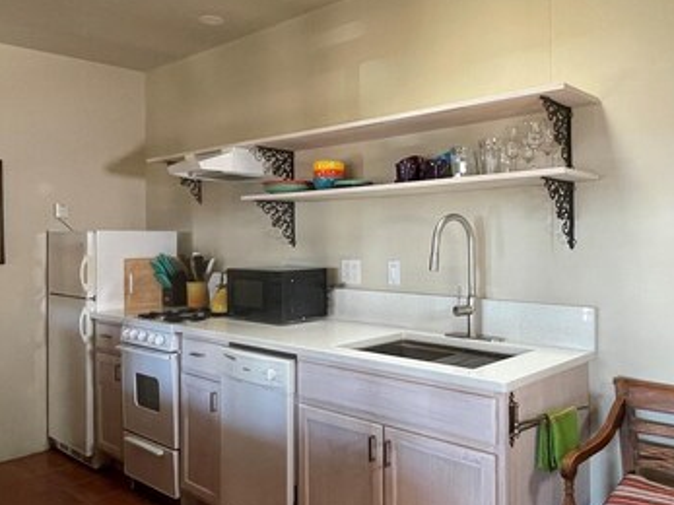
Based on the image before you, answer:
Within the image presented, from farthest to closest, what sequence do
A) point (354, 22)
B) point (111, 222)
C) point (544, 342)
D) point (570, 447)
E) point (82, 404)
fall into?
point (111, 222) → point (82, 404) → point (354, 22) → point (544, 342) → point (570, 447)

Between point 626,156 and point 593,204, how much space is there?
0.21 metres

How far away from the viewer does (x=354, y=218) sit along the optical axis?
3.06m

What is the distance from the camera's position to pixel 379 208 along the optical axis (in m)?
2.93

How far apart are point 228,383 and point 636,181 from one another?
74.2 inches

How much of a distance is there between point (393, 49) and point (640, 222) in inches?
56.9

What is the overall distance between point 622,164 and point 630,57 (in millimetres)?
389

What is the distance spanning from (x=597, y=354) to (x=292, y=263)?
5.95 feet

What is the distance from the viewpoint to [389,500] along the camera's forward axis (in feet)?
6.73

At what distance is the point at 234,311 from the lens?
3297mm

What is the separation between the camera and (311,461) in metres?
2.33

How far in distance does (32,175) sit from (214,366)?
2124 mm

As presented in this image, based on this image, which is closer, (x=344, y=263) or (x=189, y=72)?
(x=344, y=263)

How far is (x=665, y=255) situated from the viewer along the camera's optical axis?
1.96 m

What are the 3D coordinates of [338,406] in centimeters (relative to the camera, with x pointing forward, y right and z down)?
(222, 2, 57)

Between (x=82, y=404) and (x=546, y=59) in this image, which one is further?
(x=82, y=404)

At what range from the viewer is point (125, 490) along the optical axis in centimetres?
342

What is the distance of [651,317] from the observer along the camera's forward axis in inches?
78.4

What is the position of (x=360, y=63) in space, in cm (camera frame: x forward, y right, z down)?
(300, 13, -97)

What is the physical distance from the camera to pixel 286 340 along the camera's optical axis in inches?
98.4

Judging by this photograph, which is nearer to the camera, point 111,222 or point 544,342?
point 544,342

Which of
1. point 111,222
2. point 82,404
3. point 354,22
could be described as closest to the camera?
point 354,22

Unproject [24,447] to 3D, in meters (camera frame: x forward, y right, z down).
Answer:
(4.01, -1.95, 1.23)
